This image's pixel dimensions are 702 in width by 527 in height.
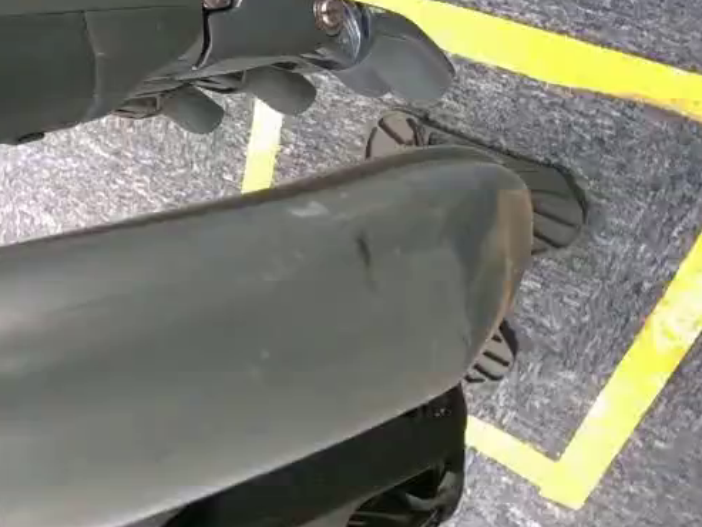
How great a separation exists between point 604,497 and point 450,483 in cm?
48.0

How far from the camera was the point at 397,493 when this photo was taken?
287 millimetres

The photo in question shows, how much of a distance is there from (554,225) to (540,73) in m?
0.145

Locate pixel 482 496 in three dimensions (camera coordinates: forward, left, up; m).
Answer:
(0.780, -0.158, -0.286)

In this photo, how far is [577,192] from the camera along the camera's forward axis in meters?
0.596

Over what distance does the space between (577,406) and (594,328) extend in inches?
3.78

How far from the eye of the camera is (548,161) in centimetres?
59.8

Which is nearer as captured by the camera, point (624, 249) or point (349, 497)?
point (349, 497)

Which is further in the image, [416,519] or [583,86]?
[583,86]

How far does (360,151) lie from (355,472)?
484mm

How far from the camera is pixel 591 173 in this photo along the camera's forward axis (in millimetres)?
584

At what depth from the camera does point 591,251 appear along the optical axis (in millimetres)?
610

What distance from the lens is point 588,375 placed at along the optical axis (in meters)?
0.658

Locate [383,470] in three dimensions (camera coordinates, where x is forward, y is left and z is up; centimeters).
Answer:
(26.6, -1.3, -8.8)

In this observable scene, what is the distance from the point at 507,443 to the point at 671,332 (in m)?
0.228

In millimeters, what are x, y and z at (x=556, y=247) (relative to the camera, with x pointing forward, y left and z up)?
(620, -199, 17)

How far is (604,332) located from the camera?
0.633m

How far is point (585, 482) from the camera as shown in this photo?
703mm

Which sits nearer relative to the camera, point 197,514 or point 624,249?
point 197,514

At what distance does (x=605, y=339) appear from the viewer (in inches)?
25.07

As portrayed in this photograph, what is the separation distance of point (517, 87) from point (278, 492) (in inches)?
18.41
